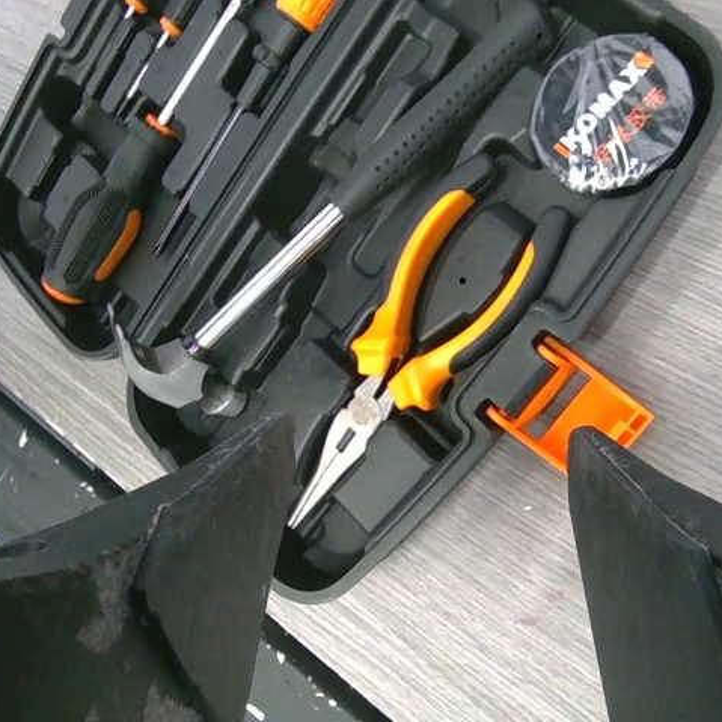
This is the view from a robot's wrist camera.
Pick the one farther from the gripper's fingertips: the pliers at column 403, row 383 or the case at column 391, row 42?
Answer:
the case
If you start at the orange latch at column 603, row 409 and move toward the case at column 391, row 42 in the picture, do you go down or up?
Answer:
up
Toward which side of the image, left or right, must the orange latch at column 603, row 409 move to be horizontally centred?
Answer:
left
